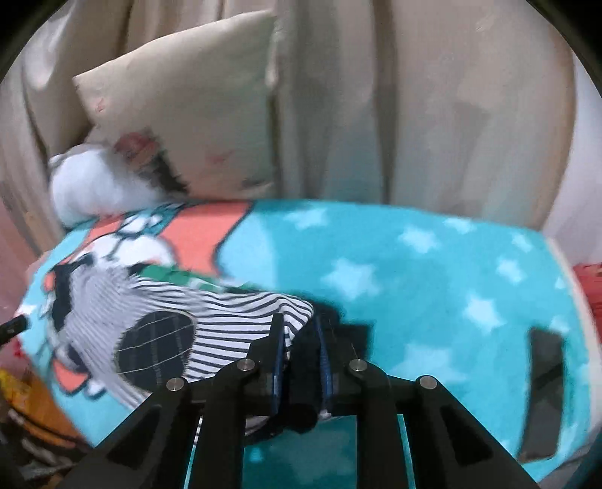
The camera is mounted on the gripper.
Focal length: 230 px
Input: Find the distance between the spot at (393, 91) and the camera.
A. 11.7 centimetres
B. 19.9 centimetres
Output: B
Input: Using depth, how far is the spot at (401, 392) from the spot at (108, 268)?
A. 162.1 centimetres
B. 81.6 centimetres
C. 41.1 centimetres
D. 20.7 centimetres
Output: C
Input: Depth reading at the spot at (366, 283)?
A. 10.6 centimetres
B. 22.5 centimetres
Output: B
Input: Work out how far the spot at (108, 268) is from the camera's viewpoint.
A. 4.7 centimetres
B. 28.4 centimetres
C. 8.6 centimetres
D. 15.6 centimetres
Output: B
